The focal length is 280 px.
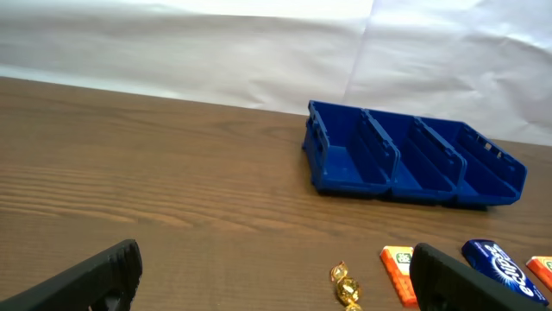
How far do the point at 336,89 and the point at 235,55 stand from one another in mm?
216

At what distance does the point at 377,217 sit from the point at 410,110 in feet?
1.118

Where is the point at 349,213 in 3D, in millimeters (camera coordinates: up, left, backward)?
(-77, -107, -373)

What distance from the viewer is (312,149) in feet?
1.370

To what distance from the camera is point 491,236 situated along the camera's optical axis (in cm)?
37.6

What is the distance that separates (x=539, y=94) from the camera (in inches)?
24.02

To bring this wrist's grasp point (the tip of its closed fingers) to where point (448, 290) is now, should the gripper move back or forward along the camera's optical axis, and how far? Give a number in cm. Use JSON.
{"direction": "back", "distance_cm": 2.5}

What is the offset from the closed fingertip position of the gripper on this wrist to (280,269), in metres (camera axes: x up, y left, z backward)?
(-0.080, -0.011, -0.189)

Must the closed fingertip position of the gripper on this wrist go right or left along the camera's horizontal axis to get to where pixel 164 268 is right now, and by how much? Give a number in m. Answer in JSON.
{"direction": "left", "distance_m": 0.102}

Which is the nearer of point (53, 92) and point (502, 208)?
point (502, 208)

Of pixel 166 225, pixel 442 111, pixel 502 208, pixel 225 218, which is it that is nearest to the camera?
pixel 166 225

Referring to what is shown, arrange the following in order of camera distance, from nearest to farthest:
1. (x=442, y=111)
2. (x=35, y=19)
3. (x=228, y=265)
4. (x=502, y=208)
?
(x=228, y=265)
(x=502, y=208)
(x=35, y=19)
(x=442, y=111)

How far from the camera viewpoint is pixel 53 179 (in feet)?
1.128

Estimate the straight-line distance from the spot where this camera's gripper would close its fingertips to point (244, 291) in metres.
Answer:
0.189

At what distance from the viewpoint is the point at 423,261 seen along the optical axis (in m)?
0.084

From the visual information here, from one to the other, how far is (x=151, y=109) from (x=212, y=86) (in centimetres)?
12.7

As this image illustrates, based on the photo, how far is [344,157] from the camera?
1.572 feet

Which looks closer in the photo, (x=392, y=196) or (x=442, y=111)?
(x=392, y=196)

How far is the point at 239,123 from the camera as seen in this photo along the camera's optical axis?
1.784 feet

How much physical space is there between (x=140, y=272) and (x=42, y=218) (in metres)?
0.271

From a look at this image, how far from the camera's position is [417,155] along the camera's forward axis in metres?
0.463

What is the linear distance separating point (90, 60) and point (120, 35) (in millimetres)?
83

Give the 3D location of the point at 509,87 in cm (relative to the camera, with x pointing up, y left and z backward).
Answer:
(14.7, -51.5, -59.6)

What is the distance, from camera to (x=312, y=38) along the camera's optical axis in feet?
1.711

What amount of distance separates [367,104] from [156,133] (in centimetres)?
42.7

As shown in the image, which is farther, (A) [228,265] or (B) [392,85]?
(B) [392,85]

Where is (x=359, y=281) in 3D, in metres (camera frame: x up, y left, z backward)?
(-0.129, -0.093, -0.289)
